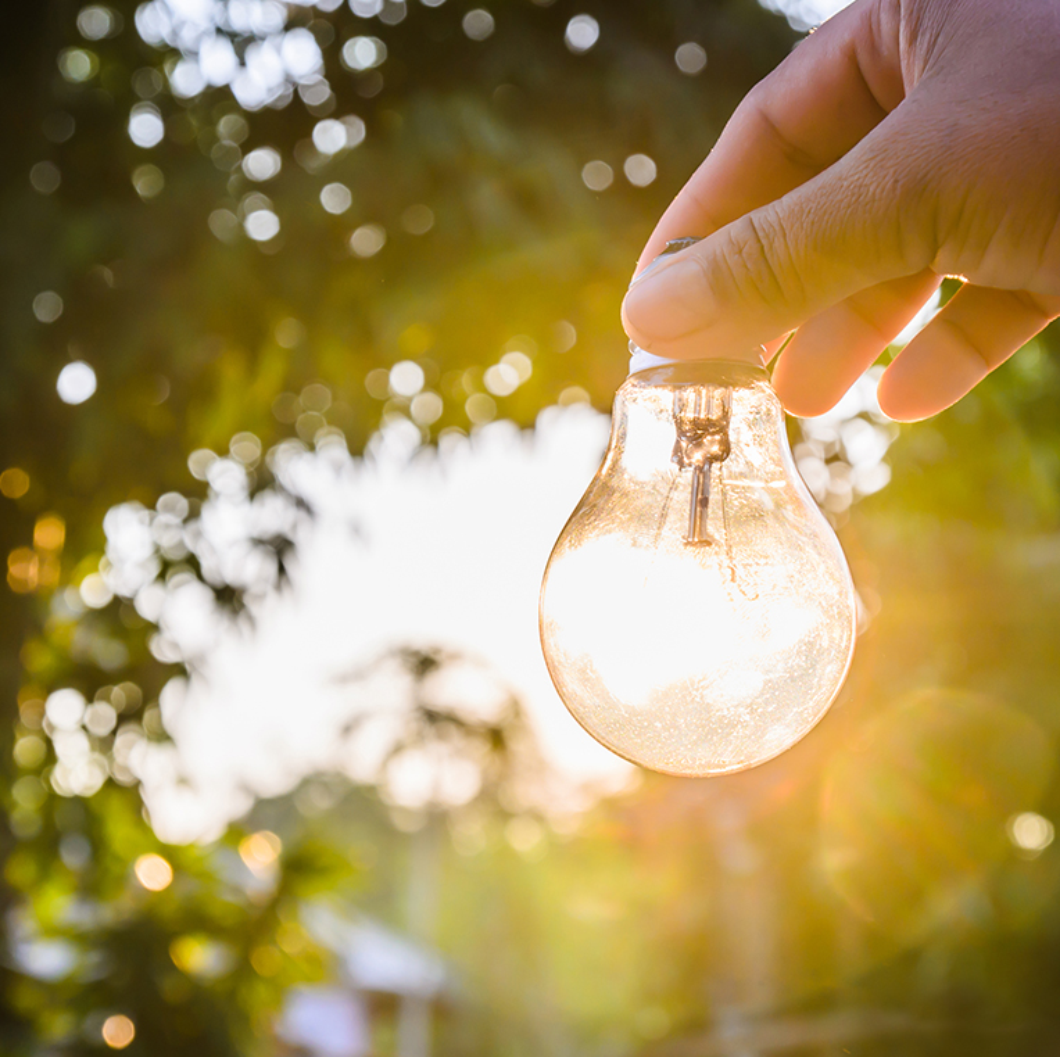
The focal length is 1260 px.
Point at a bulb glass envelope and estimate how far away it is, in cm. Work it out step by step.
Position in the image: (698, 580)
Edge pixels: (698, 361), (698, 774)
Size in the image = 774 - 361 = 413 px
Physical size ~ 7.9 cm
Distance from the camera = focal length * physical size / size in the image = 1260 * 7.9 / 413 = 24.1 cm
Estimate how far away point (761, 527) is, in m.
0.242
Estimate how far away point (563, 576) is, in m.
0.245
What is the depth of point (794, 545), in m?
0.241
